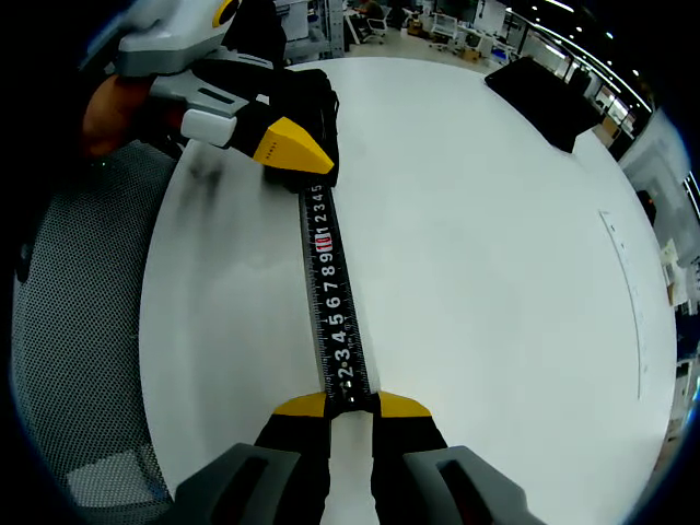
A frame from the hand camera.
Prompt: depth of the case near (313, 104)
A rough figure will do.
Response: about 5 in

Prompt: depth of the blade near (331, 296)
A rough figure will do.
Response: about 5 in

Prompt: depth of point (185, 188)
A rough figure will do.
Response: about 8 in

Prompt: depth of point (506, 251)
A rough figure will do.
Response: about 6 in

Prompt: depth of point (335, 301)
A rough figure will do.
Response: about 5 in

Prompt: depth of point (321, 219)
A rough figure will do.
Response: about 6 in

